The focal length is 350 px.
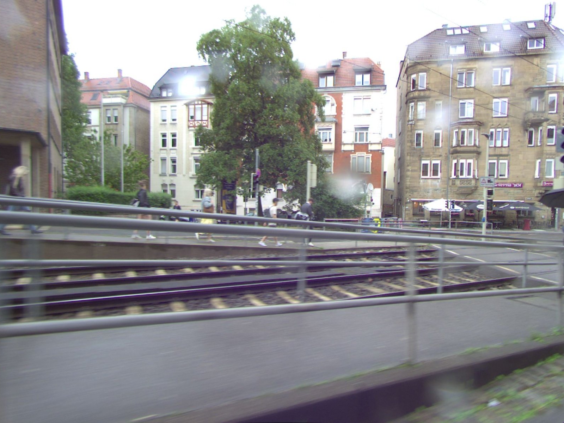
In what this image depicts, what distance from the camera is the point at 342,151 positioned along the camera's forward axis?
43.8m

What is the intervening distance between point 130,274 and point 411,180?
39.6m

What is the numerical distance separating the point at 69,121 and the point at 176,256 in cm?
3788

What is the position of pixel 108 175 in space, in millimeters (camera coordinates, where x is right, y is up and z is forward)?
(-13580, 2707, 27252)

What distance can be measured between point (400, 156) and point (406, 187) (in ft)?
21.6

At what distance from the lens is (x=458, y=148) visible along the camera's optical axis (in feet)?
131

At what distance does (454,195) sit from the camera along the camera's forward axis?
4107 cm

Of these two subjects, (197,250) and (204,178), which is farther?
(204,178)

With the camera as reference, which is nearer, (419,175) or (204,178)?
(204,178)

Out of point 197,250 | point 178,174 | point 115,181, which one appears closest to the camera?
point 197,250

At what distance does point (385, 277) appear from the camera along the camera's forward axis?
812cm

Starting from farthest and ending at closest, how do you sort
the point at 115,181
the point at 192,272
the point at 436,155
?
the point at 436,155, the point at 115,181, the point at 192,272

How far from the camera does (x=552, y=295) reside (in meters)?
5.97

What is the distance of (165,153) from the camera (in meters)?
49.3

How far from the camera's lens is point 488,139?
132 ft

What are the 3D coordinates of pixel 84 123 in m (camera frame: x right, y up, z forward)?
(-24.30, 10.37, 43.05)

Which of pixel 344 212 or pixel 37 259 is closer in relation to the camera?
pixel 37 259

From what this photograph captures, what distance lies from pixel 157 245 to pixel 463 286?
759 centimetres

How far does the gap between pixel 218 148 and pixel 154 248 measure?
16090 mm

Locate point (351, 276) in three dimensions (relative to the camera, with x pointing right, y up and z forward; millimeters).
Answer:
(1572, -1412, 7862)

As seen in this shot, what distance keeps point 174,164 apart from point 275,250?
135 ft

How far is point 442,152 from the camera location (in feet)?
135

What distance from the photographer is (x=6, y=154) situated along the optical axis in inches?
708
